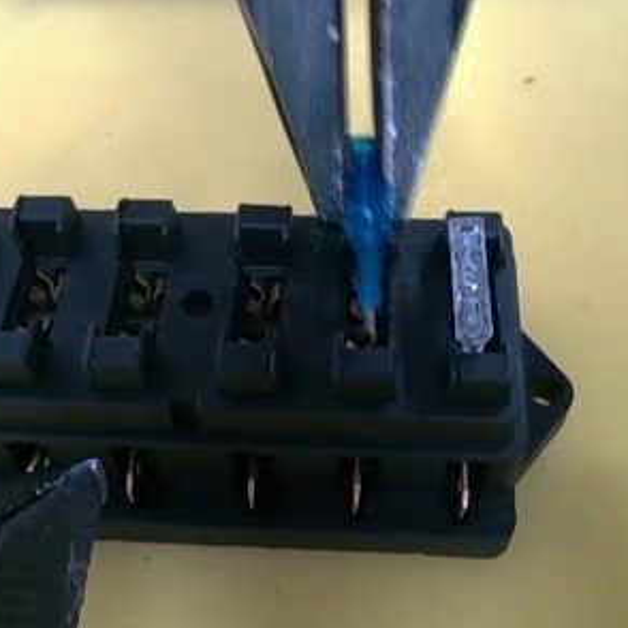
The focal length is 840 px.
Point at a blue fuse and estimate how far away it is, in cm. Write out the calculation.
Pixel: (362, 231)
Edges: (367, 137), (367, 332)
Size in the image = 332 - 137 = 195 px
True size ≈ 2.4 cm
Depth = focal length × true size / size in the image = 840 × 2.4 / 195 = 10.3 cm
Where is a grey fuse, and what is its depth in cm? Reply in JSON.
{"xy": [475, 280], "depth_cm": 10.8}
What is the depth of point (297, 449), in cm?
10.7
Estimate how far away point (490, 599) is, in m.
0.116
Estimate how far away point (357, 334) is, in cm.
10.8
